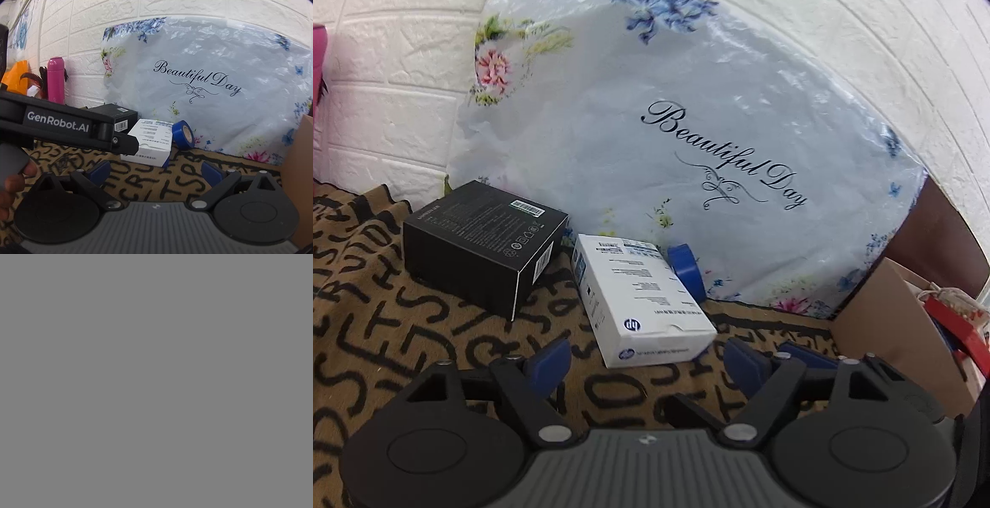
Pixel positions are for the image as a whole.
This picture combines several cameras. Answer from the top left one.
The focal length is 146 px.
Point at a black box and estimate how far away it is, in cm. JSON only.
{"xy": [121, 118], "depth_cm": 29.4}
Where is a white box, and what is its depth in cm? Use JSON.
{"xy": [150, 144], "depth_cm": 21.5}
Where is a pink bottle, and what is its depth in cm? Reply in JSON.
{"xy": [56, 80], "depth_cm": 37.7}
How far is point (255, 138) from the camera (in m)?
0.232
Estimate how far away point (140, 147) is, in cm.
20.9
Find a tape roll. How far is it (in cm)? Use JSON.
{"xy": [184, 135], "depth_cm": 25.6}
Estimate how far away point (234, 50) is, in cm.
19.6
